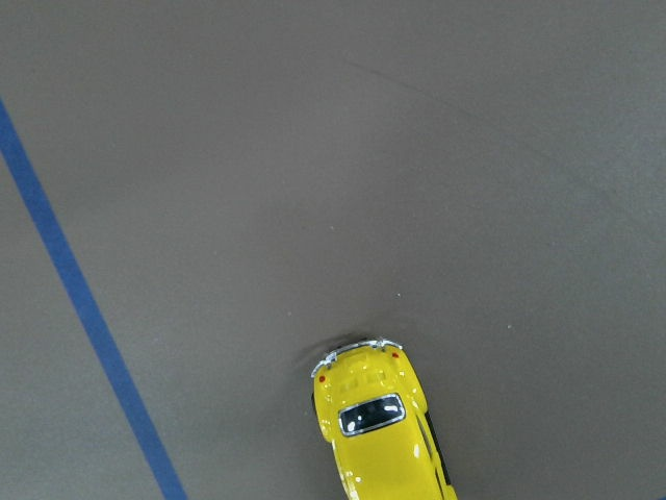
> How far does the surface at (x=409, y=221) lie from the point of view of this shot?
8.5 in or so.
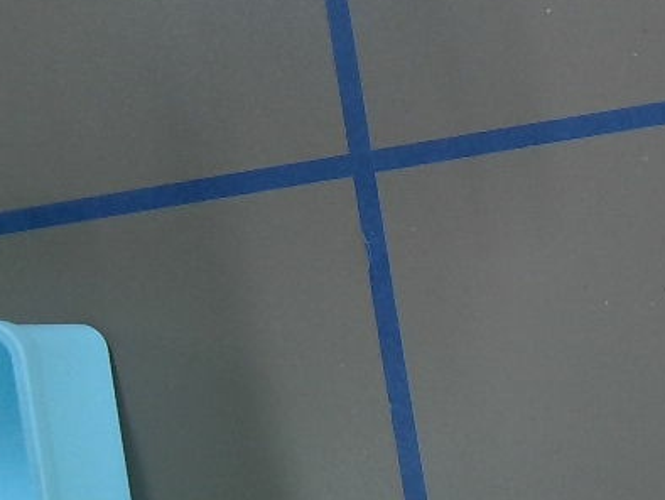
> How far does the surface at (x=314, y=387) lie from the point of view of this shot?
14.0 in or so.
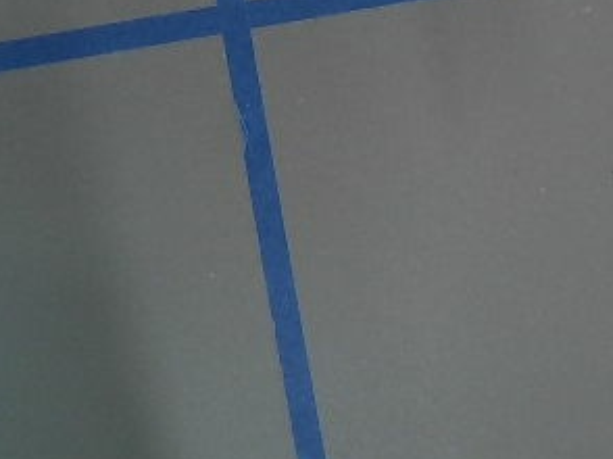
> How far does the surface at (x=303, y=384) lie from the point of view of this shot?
14.0 in or so.
